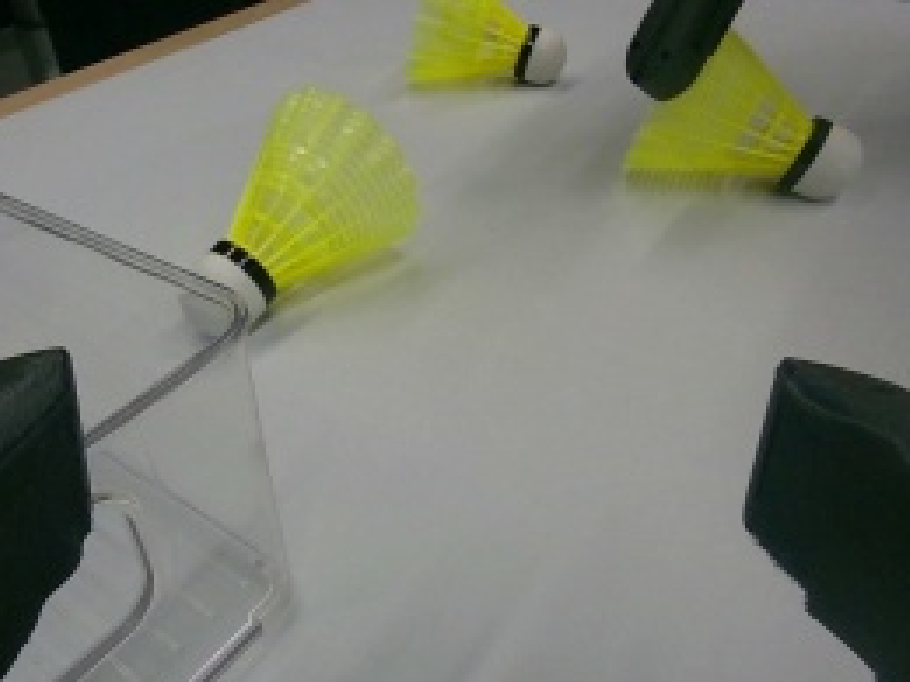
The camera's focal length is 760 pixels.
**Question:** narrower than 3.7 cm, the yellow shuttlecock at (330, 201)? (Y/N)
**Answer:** N

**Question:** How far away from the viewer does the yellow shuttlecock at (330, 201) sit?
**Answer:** 253 mm

